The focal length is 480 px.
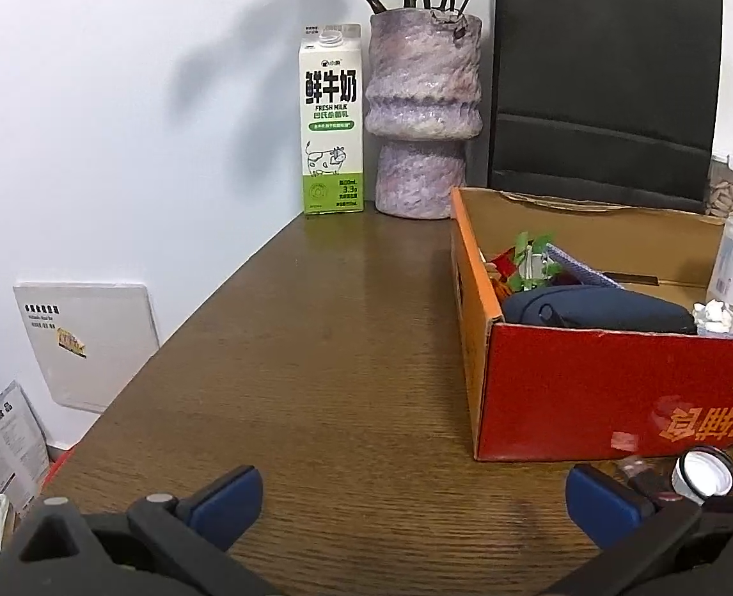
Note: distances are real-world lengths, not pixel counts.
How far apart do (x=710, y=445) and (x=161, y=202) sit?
79.6 centimetres

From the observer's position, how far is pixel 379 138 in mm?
548

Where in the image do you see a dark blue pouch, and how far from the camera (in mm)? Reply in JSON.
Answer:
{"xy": [599, 310], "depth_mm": 190}

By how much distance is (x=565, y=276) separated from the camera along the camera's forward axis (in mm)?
299

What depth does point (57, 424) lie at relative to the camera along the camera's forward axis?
108.7 cm

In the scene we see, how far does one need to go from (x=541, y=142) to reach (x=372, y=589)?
475mm

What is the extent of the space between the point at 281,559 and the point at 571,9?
55.2 centimetres

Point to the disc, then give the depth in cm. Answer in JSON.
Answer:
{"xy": [704, 477], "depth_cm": 16.3}

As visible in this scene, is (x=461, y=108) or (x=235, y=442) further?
(x=461, y=108)

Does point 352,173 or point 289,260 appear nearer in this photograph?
point 289,260

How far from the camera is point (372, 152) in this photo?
581mm

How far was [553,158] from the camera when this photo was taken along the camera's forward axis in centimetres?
48.7

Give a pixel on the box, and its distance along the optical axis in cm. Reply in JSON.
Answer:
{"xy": [675, 397], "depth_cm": 17.1}

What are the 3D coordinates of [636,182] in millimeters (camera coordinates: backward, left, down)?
(-472, -301, -140)

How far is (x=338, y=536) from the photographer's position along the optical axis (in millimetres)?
172

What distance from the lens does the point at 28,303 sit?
35.76 inches

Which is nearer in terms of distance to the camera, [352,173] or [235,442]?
[235,442]

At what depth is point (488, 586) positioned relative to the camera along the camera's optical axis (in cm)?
14.5

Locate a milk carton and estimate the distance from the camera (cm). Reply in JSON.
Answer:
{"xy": [331, 121], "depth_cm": 53.7}

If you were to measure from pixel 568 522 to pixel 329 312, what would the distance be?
0.221m

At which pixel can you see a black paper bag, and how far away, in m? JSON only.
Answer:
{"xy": [605, 77], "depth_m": 0.438}

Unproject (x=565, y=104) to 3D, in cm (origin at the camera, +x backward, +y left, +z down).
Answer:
(-46.3, -21.0, -21.8)
